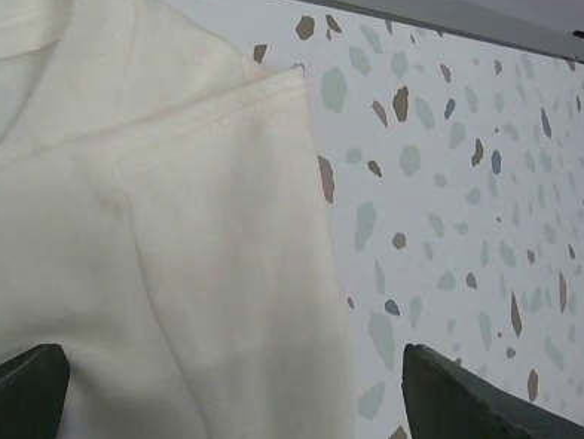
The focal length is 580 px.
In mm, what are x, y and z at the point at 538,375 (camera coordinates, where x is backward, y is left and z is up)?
(-352, -150, -95)

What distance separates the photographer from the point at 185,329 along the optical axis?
0.593ft

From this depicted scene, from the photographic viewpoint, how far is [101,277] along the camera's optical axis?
16.4cm

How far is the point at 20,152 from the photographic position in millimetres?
153

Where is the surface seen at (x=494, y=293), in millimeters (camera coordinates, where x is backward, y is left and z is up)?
(-326, -113, -42)

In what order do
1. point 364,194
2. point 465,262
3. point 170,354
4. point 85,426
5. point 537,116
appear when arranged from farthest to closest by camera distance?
point 537,116, point 465,262, point 364,194, point 170,354, point 85,426

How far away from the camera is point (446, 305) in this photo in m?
0.291

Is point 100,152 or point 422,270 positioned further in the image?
point 422,270

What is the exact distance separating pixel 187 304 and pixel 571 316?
0.314 m

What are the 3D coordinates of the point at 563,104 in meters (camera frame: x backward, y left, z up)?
(-0.443, -0.201, 0.084)

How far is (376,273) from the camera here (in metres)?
0.255

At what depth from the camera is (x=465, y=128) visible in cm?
33.1

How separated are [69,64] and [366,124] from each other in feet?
0.454

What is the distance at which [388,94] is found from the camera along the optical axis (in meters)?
0.282

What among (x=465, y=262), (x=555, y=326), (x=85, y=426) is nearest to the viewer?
(x=85, y=426)

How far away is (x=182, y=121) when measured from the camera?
0.633 ft

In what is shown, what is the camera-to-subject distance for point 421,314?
10.76 inches

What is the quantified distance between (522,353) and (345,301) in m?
0.161

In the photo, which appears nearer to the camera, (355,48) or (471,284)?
(355,48)

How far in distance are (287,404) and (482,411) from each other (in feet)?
0.389

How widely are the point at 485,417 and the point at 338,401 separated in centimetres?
13.1

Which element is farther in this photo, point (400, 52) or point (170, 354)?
point (400, 52)

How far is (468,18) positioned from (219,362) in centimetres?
28.6
